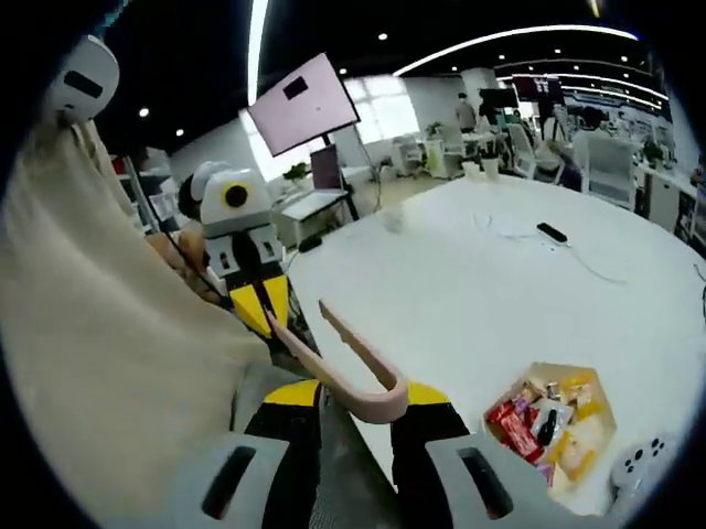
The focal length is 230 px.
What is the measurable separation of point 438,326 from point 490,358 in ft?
0.389

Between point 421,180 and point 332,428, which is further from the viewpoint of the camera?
point 421,180

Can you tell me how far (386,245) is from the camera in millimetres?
727

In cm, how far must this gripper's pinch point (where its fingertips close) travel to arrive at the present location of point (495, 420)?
21.6

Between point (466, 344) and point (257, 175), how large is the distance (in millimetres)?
386

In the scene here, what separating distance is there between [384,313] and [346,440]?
26.6cm

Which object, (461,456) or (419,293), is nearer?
(461,456)

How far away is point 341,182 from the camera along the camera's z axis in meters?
1.006

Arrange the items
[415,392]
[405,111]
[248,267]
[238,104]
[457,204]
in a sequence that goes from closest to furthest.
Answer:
[415,392] → [248,267] → [457,204] → [238,104] → [405,111]

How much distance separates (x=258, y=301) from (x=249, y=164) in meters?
4.704

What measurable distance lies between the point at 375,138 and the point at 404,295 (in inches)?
199.28

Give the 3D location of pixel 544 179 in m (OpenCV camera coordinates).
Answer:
(1.684, -0.848, 1.471)

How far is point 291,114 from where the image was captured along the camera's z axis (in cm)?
85.0

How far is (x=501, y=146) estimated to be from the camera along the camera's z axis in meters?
3.027

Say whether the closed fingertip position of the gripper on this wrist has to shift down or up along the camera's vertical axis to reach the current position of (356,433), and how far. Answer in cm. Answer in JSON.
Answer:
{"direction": "down", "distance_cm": 18.9}

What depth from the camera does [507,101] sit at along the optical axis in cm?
228.5

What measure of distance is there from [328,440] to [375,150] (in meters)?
5.294

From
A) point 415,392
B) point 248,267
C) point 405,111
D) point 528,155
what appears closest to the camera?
point 415,392

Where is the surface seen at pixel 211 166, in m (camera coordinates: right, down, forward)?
(-0.157, -0.114, 0.195)

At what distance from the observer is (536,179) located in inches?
59.88

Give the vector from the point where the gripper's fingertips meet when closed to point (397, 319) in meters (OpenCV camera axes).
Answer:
(0.069, 0.037, 0.327)

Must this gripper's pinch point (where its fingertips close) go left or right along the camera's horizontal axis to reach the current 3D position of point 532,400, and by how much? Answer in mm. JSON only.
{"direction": "right", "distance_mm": 218}

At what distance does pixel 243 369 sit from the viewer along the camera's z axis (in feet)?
0.890

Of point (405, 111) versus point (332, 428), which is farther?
point (405, 111)

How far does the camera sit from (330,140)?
1.002 m

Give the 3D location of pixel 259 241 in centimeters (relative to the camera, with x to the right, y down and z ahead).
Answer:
(-9.7, -3.1, 21.7)

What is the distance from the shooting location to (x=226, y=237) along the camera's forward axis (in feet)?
0.691
